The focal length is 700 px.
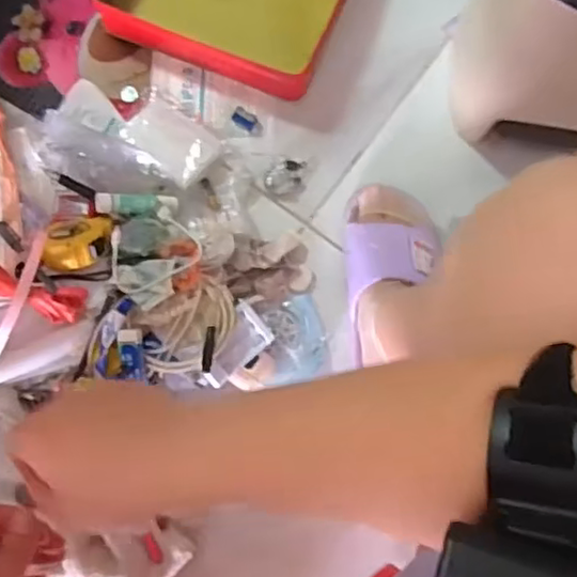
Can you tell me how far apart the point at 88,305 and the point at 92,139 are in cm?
16.7

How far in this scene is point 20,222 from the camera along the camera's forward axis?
0.739 m

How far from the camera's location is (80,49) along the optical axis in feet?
2.575

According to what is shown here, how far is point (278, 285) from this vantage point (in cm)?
72.6

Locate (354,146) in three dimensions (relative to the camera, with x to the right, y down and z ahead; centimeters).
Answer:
(7.3, -15.6, 77.1)

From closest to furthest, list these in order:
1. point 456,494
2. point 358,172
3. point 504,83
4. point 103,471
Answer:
point 456,494 < point 103,471 < point 504,83 < point 358,172

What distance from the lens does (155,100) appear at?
2.493 ft

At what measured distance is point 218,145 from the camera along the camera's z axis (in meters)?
0.755

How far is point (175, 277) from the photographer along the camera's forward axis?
2.179ft

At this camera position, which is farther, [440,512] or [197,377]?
[197,377]

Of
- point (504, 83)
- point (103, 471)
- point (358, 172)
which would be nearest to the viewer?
point (103, 471)

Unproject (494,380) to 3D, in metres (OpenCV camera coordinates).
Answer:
(0.076, 0.034, 0.256)

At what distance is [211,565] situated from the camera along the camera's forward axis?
666mm

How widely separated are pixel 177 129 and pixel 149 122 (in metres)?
0.030

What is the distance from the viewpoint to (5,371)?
2.201 ft

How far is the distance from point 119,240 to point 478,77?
38.7 cm

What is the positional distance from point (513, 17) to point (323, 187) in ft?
0.829

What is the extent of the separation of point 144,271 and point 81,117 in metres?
0.202

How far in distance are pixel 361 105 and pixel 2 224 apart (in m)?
0.410

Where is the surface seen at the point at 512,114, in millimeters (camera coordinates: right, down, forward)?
(221, -171, 683)

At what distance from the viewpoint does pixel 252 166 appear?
0.755m

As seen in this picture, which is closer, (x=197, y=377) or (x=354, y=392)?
(x=354, y=392)
